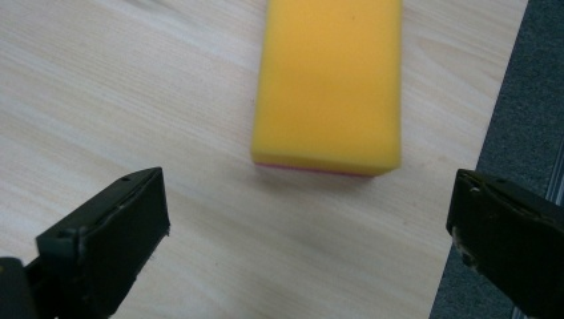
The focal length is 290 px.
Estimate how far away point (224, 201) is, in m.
0.154
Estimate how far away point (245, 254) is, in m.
0.150
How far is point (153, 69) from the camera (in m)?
0.167
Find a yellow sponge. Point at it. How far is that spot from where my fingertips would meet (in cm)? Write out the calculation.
Where the fingertips would meet: at (304, 176), depth ≈ 11.2 cm
Yellow sponge: at (327, 129), depth ≈ 13.0 cm
Forward = object depth − fingertip depth = 13.0 − 11.2 = 1.8 cm
Right of the fingertips ≈ 1.2 cm
Down from the fingertips ≈ -2.0 cm
Straight-line distance = √(forward² + right² + down²) = √(1.8² + 1.2² + (-2.0)²) = 2.9 cm
